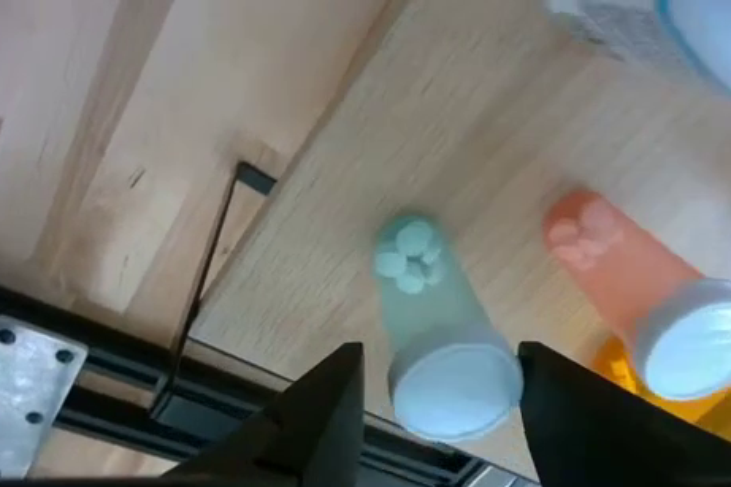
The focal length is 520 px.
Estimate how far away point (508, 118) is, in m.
0.147
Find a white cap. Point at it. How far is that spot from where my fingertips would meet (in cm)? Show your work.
Where the fingertips would meet: at (453, 371), depth ~ 10.9 cm
White cap: at (455, 370), depth ~ 10.0 cm
Forward = object depth - fingertip depth = 10.0 - 10.9 = -0.9 cm
Right of the fingertips ~ 0.0 cm
Down from the fingertips ~ -0.2 cm
Straight-line distance = sqrt(forward**2 + right**2 + down**2) = sqrt((-0.9)**2 + 0.0**2 + (-0.2)**2) = 0.9 cm
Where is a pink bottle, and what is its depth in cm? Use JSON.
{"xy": [687, 325], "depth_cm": 11.2}
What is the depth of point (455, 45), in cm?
13.4
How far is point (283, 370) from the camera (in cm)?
18.0
